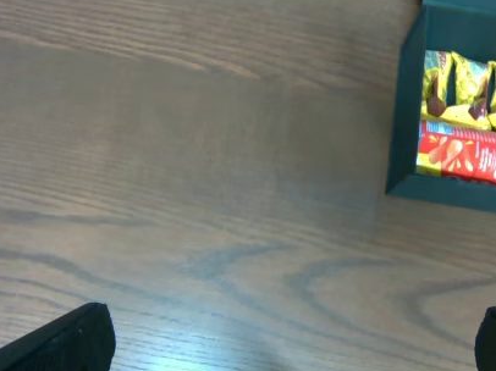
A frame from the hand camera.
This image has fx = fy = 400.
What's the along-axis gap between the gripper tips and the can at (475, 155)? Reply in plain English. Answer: To be level with the can at (475, 155), the gripper must still advance 26.5cm.
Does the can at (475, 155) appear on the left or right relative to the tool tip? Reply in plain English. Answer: Aligning the TCP with the can at (475, 155) requires a shift to the right.
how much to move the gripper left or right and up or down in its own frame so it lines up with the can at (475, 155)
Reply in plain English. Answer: Aligning the claw with the can at (475, 155) in gripper coordinates takes 16.7cm right and 6.1cm down.
